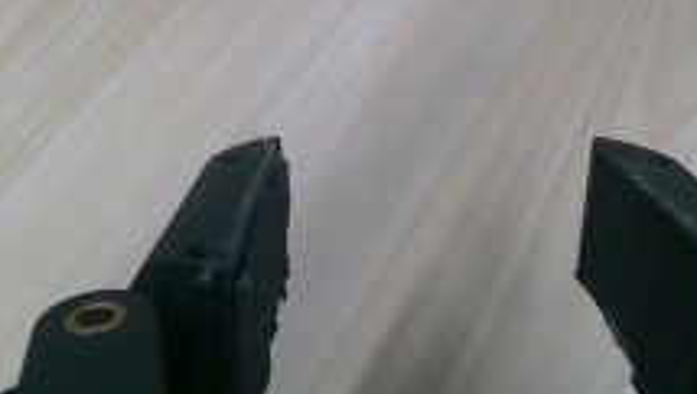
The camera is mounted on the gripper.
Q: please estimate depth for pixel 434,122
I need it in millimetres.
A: 163
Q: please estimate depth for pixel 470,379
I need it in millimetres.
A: 140
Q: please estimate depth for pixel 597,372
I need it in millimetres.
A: 139
